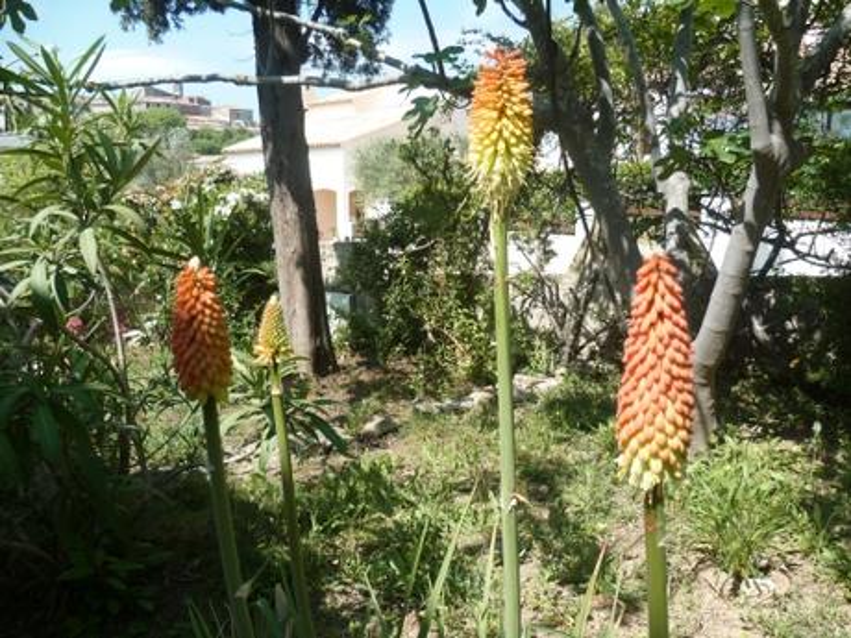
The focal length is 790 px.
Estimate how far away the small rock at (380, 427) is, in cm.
621.5
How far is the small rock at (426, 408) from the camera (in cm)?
661.7
